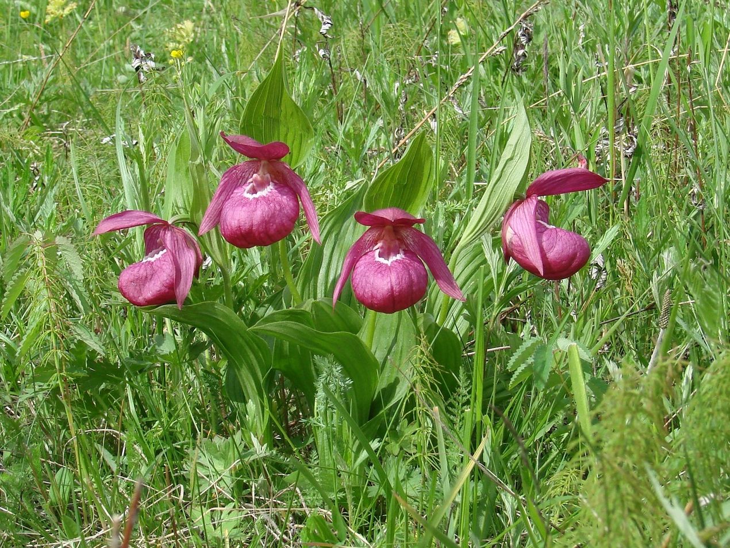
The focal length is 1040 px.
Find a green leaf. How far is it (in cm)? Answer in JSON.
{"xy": [500, 181], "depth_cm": 70.9}
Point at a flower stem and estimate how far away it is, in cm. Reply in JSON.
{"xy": [288, 273], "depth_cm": 75.1}
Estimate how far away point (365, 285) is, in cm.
67.4
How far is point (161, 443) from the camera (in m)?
0.706
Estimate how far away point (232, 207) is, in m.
0.694
